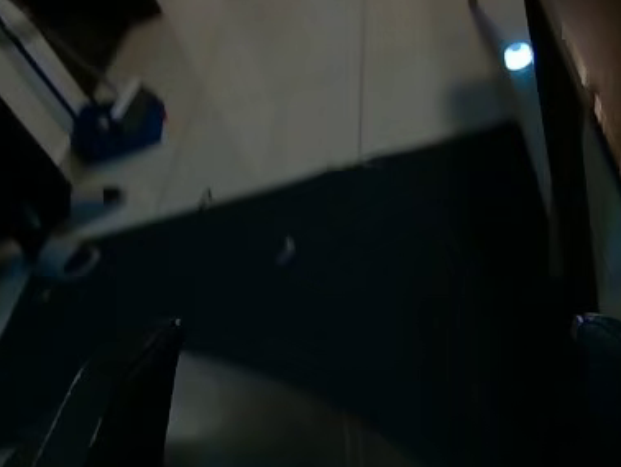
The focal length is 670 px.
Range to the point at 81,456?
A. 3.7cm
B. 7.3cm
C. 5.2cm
B
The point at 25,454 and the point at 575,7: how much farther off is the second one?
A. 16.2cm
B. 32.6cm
B
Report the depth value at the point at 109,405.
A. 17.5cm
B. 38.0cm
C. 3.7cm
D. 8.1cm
D
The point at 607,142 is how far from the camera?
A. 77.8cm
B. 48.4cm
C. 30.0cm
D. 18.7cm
C
